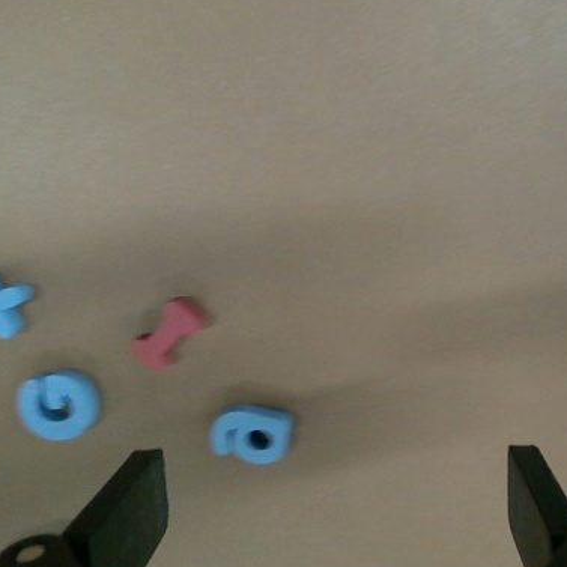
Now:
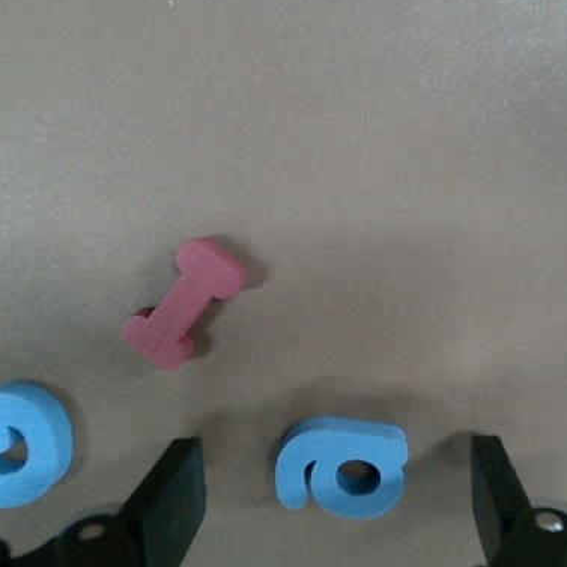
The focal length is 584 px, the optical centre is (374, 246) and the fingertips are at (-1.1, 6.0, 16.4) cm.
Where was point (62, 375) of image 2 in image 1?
[95, 367]
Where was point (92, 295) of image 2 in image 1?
[115, 323]
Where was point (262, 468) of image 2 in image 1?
[206, 428]
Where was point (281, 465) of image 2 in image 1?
[214, 430]
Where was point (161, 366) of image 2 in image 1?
[151, 368]
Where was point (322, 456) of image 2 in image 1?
[239, 426]
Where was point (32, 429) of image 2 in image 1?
[75, 397]
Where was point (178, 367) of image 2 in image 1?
[161, 369]
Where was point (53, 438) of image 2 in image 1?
[87, 403]
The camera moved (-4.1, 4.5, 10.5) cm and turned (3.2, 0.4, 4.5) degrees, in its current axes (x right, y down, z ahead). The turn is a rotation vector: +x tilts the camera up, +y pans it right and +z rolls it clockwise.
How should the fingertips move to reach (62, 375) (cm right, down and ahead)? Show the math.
In image 1: (95, 367)
Lens distortion: small
Corrected for the turn = (95, 367) rotated by (-3.2, -0.4, -4.5) degrees = (98, 424)
Parallax in y = 424 − 375 = 49 px
Pixels from centre = 424 − 246 = 178 px
Depth = (focal length × move down − pixels from centre × move ahead) / parallax = (584 × 4.5 − 178 × 10.5) / 49 = (2628 − 1869) / 49 = 759 / 49 = 15.5 cm
Right of the camera = (x − centre x) × depth / focal length = (62 − 374) × 15.5 / 584 = -8.3 cm
Down from the camera = (y − centre y) × depth / focal length = (375 − 246) × 15.5 / 584 = 3.4 cm
From the fingertips = (right, down, depth) − fingertips = (-8.3, 3.4, 15.5) − (-1.1, 6.0, 16.4) = (-7.2, -2.6, -0.9) cm
Would closing now pinch that exact spot? no
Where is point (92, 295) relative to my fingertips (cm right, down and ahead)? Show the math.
In image 1: (115, 323)
Lens distortion: small
Corrected for the turn = (115, 323) rotated by (-3.2, -0.4, -4.5) degrees = (116, 377)
Parallax in y = 377 − 295 = 82 px
Pixels from centre = 377 − 246 = 131 px
Depth = (focal length × move down − pixels from centre × move ahead) / parallax = (584 × 4.5 − 131 × 10.5) / 82 = (2628 − 1375.5) / 82 = 1252.5 / 82 = 15.3 cm
Right of the camera = (x − centre x) × depth / focal length = (92 − 374) × 15.3 / 584 = -7.4 cm
Down from the camera = (y − centre y) × depth / focal length = (295 − 246) × 15.3 / 584 = 1.3 cm
From the fingertips = (right, down, depth) − fingertips = (-7.4, 1.3, 15.3) − (-1.1, 6.0, 16.4) = (-6.3, -4.7, -1.1) cm
Would closing now pinch that exact spot? no
